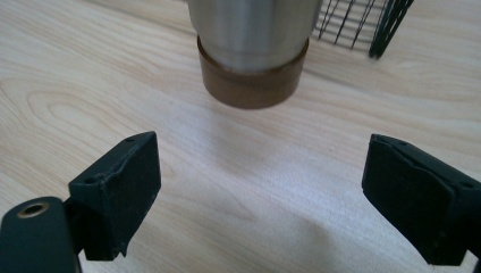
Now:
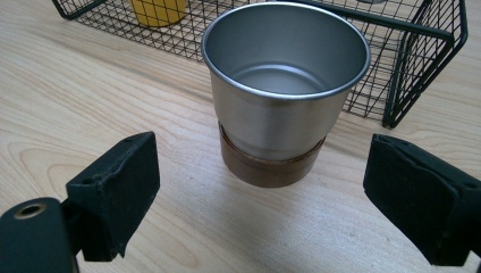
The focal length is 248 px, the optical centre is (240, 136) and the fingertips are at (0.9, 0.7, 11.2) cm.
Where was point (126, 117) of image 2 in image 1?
[108, 50]
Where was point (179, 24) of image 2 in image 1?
out of view
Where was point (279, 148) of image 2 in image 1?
[256, 50]
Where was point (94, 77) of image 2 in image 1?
[75, 15]
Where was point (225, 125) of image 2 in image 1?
[203, 37]
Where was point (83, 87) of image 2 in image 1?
[64, 23]
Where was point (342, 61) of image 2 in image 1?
out of view
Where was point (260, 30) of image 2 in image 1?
out of view
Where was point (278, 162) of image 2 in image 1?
[259, 73]
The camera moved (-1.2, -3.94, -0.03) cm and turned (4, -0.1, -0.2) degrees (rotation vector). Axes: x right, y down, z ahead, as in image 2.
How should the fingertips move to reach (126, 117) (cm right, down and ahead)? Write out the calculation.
In image 1: (108, 50)
Lens distortion: small
With the camera's turn undone = (108, 50) rotated by (-4, 0.1, 0.2) degrees = (112, 69)
Disparity in y = 69 − 117 = -48 px
Pixels from centre = 69 − 136 = -67 px
Depth = (focal length × move down − pixels from centre × move ahead) / disparity = (248 × (-3.94) − (-67) × (-0.03)) / (-48) = (-977.12 − 2.01) / (-48) = -979.13 / (-48) = 20.4 cm
Right of the camera = (x − centre x) × depth / focal length = (126 − 240) × 20.4 / 248 = -9.4 cm
Down from the camera = (y − centre y) × depth / focal length = (117 − 136) × 20.4 / 248 = -1.6 cm
From the fingertips = (right, down, depth) − fingertips = (-9.4, -1.6, 20.4) − (0.9, 0.7, 11.2) = (-10.3, -2.3, 9.2) cm
Between the fingers? no
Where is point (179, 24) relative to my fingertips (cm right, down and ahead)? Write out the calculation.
In image 1: out of view, so can't triangulate
Depth by eye ≈ 28.3 cm
Right of the camera = (x − centre x) × depth / focal length = (179 − 240) × 28.3 / 248 = -7.0 cm
Down from the camera = (y − centre y) × depth / focal length = (24 − 136) × 28.3 / 248 = -12.8 cm
From the fingertips = (right, down, depth) − fingertips = (-7.0, -12.8, 28.3) − (0.9, 0.7, 11.2) = (-7.9, -13.5, 17.1) cm
Between the fingers? no
